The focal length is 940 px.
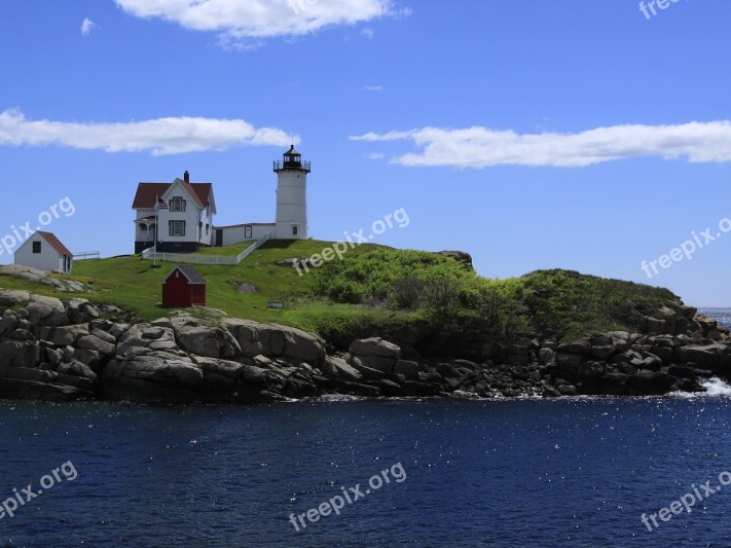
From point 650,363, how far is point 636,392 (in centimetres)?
325

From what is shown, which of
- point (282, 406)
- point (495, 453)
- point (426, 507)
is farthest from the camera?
point (282, 406)

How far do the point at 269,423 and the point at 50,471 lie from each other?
647 inches

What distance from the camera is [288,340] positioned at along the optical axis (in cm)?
7012

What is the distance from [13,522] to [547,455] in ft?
89.3

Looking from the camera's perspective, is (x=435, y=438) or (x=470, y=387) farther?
(x=470, y=387)

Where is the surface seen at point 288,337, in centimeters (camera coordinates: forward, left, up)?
(7024, 578, -479)

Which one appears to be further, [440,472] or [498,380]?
[498,380]

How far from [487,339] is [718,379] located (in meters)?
19.3

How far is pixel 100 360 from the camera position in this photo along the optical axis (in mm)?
65551

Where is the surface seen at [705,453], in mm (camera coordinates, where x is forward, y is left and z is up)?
(51202, -18689, -9883)

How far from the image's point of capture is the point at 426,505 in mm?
39696

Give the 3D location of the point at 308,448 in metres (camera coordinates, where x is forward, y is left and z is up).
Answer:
(49.59, 3.00, -9.26)

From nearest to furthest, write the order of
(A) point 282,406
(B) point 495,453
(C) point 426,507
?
(C) point 426,507, (B) point 495,453, (A) point 282,406

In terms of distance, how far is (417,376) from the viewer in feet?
239

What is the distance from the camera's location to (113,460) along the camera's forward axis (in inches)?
1803

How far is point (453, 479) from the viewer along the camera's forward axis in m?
44.4

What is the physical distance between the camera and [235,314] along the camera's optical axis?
74.6 metres

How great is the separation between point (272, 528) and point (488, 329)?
153ft

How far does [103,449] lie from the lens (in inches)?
1886

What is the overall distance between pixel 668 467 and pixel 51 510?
98.2 feet

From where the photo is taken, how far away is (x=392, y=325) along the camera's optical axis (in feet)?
254

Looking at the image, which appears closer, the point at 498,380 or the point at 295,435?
the point at 295,435
